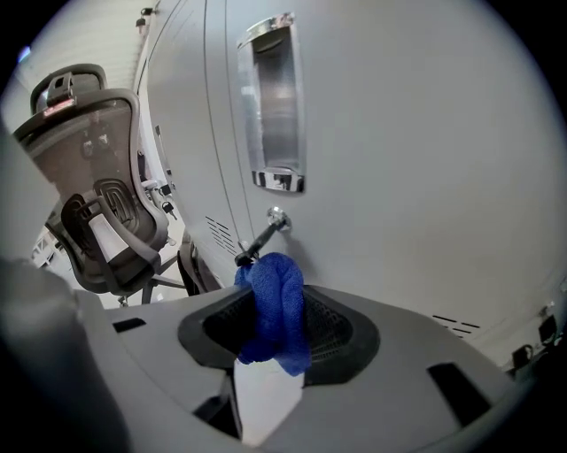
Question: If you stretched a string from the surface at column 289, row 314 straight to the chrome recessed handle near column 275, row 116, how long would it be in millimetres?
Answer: 124 millimeters

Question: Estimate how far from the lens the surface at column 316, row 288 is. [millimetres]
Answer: 86 millimeters

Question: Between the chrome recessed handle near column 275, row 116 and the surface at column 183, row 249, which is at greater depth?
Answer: the surface at column 183, row 249

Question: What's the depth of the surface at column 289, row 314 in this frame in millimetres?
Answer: 80 millimeters

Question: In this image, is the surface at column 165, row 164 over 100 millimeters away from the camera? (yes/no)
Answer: yes

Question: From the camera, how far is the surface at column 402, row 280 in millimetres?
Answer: 67 millimeters

